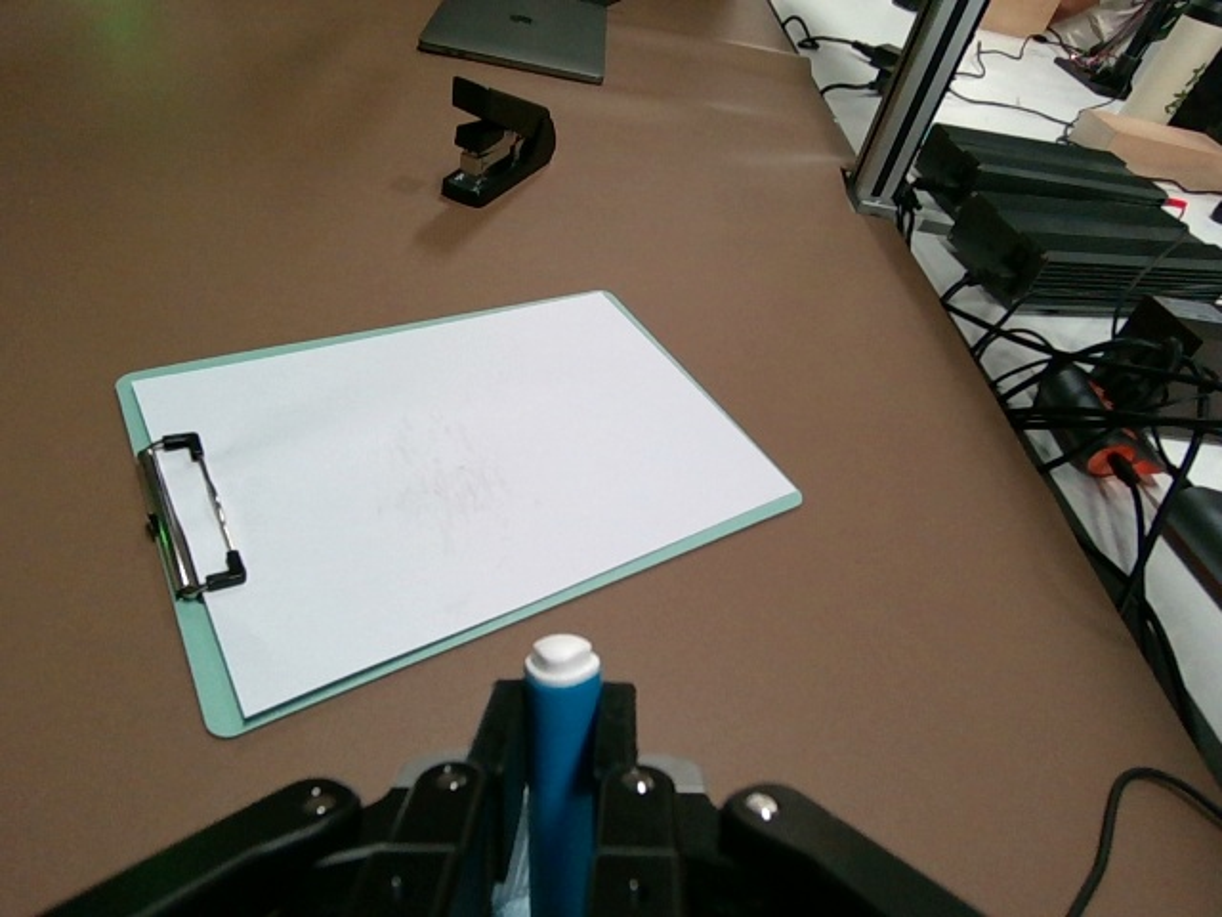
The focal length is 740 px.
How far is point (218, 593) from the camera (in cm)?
30.7
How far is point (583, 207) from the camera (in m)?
0.63
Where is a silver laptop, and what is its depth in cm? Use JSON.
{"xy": [541, 37], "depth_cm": 91.4}
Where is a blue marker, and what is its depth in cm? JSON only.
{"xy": [562, 667], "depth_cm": 14.7}
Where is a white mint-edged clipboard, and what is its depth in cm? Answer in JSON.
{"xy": [430, 482], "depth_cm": 37.4}
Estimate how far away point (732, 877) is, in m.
0.11
